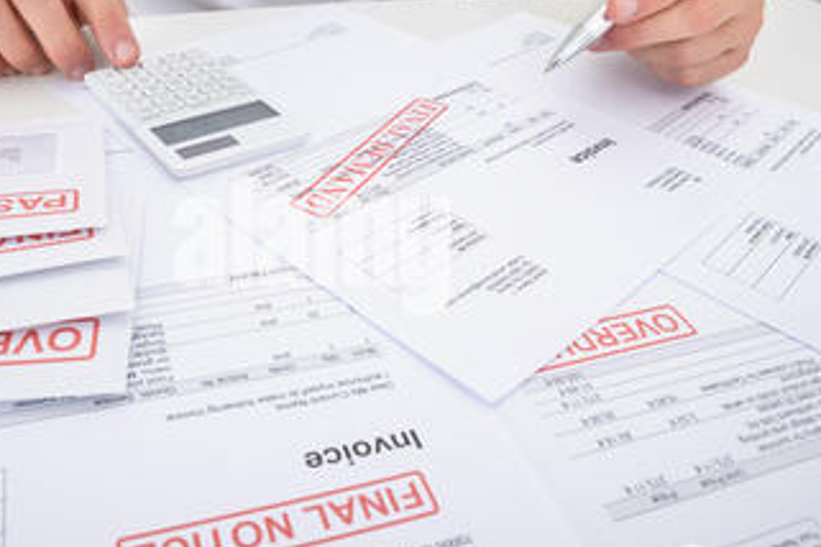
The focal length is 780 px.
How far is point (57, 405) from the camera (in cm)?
27.2
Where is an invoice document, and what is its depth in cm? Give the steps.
Position in the image: (471, 210)
Opposite edges: (200, 180), (686, 241)
Size in pixels = √((686 - 200)² + (241 - 180)²) = 490 px
True size ≈ 22.1 cm
Distance from the camera = focal length · true size / size in pixels = 780 · 22.1 / 490 = 35.2 cm
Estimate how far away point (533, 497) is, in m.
0.247
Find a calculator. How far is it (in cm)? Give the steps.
Position in the image: (193, 111)
Opposite edges: (85, 77), (300, 141)
Size in pixels = √((300 - 85)² + (141 - 77)²) = 224 px
True size ≈ 11.9 cm
Distance from the camera = focal length · true size / size in pixels = 780 · 11.9 / 224 = 41.4 cm
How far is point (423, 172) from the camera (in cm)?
37.9
